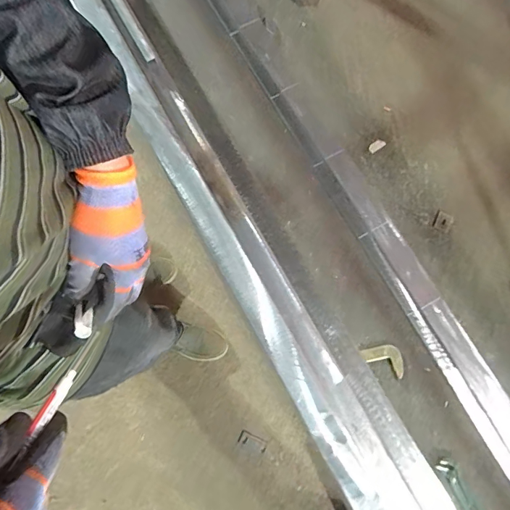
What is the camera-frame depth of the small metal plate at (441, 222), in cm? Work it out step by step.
Edge pixels: (433, 217), (452, 227)
Real span across the view ≈ 7.0 cm
Apparent span = √((452 - 433)² + (227 - 217)²) = 21 px
Focal length ≈ 410 px
Depth = focal length × real span / apparent span = 410 × 7.0 / 21 = 136.7 cm
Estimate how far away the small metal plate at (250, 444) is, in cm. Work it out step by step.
Edge pixels: (238, 437), (265, 451)
Real span across the view ≈ 9.3 cm
Apparent span = √((265 - 238)² + (451 - 437)²) = 30 px
Depth = focal length × real span / apparent span = 410 × 9.3 / 30 = 127.1 cm
